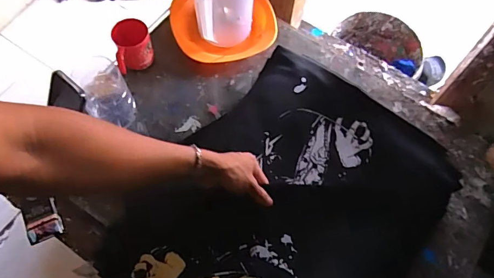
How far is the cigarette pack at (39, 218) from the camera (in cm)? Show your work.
Edges: (33, 197), (48, 239)
Physical size: about 7.8 cm
Size in the image = sqrt((48 - 33)^2 + (239 - 197)^2) = 45 px
Focal length: about 400 px
Distance = focal length * physical size / size in the image = 400 * 7.8 / 45 = 69.3 cm
